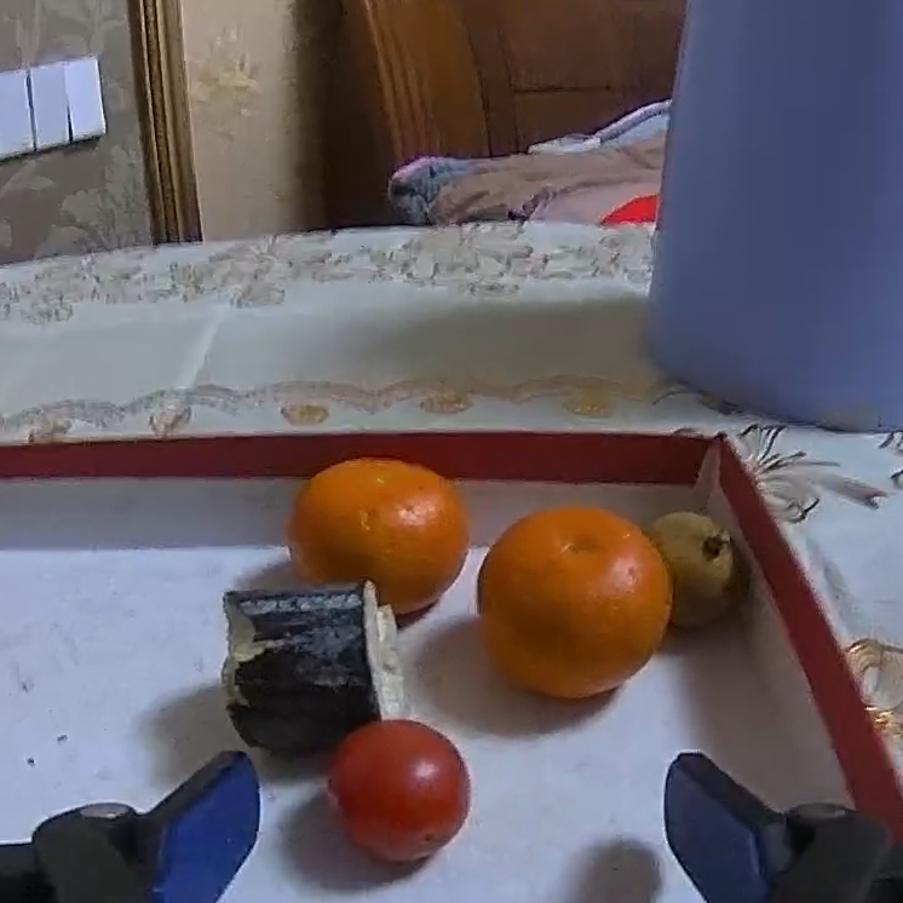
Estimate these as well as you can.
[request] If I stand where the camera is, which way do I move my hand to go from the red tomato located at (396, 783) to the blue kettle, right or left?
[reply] right
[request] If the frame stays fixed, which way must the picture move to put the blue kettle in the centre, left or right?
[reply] left
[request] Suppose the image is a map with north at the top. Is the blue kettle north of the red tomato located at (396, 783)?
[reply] yes
